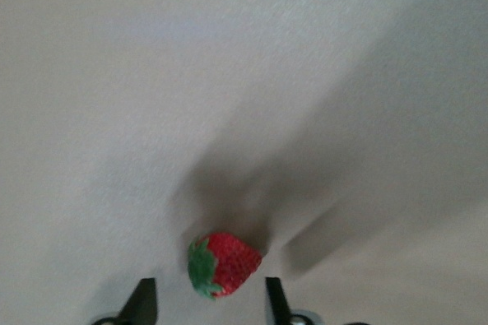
gap between jaw tips and the strawberry?
Roughly 2.6 centimeters.
